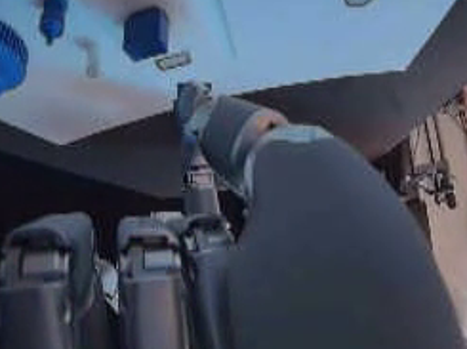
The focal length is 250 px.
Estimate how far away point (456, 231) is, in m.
2.175
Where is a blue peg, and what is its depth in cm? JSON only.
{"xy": [52, 16], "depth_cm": 9.3}
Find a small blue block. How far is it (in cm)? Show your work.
Position in the image: (145, 29)
Edge pixels: (145, 8), (145, 60)
Size in the image = 60 - 8 = 52 px
Actual size ≈ 2.4 cm
Depth = focal length * actual size / size in the image = 250 * 2.4 / 52 = 11.5 cm
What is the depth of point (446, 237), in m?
2.191
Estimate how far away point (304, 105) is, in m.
0.271
